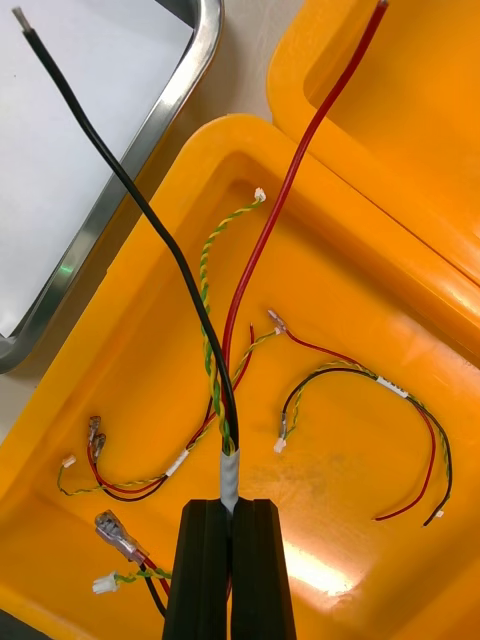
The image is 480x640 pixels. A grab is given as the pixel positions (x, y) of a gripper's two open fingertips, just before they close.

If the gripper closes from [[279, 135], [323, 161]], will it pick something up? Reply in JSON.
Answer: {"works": true}

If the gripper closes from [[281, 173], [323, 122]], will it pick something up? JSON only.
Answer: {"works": false, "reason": "too_narrow"}

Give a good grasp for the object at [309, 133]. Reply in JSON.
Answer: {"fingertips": [[274, 133], [329, 163]]}

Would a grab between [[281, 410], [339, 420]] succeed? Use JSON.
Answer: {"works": false, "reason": "slips"}

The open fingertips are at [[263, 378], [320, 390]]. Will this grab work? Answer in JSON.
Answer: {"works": false, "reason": "slips"}

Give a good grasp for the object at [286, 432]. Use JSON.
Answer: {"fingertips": [[253, 425], [310, 435]]}

